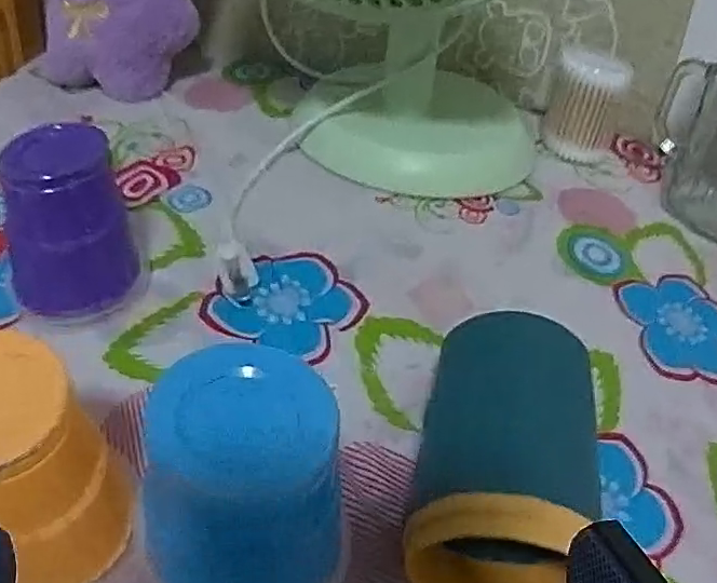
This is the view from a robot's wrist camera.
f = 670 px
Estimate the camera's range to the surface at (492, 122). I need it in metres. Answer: 0.453
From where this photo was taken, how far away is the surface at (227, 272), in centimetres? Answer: 32.2
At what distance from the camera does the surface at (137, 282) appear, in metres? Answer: 0.326
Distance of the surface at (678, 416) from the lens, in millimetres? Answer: 295
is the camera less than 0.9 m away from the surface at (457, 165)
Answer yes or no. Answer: Yes
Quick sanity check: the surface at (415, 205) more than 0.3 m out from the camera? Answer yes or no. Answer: Yes
